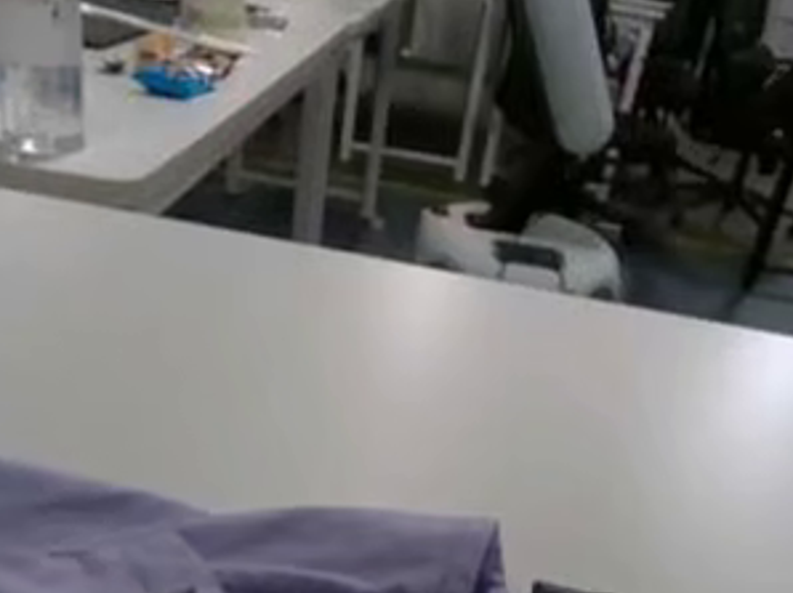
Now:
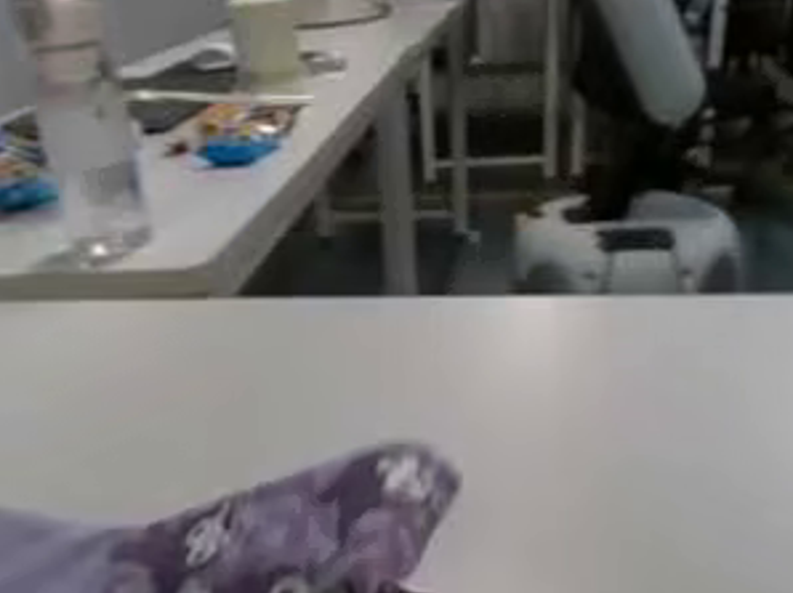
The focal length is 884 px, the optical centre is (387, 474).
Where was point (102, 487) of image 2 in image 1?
[28, 357]
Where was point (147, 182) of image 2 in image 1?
[86, 92]
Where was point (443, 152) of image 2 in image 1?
[362, 135]
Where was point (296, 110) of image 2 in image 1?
[234, 58]
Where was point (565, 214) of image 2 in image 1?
[468, 218]
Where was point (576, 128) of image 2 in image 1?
[490, 140]
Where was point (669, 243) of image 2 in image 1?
[558, 265]
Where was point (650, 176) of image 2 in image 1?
[551, 200]
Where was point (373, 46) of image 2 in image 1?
[315, 14]
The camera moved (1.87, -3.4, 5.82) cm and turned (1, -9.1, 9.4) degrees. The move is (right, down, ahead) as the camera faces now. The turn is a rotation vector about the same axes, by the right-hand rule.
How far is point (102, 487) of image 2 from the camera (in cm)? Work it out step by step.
Match in image 1: (28, 357)
Lens distortion: small
Corrected for the turn = (28, 357) rotated by (-1, 9.1, -9.4) degrees = (171, 424)
Disparity in x = 171 - 102 = 69 px
Pixels from centre = 171 - 387 = -216 px
Depth = (focal length × move right - pixels from centre × move ahead) / disparity = (884 × 1.87 - (-216) × 5.82) / 69 = (1653.08 - (-1257.12)) / 69 = 2910.2 / 69 = 42.2 cm
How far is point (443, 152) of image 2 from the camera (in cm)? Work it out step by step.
Match in image 1: (362, 135)
Lens distortion: small
Corrected for the turn = (362, 135) rotated by (-1, 9.1, -9.4) degrees = (448, 149)
Disparity in x = 448 - 443 = 5 px, too small to triangulate
Depth by eye ≈ 402.2 cm
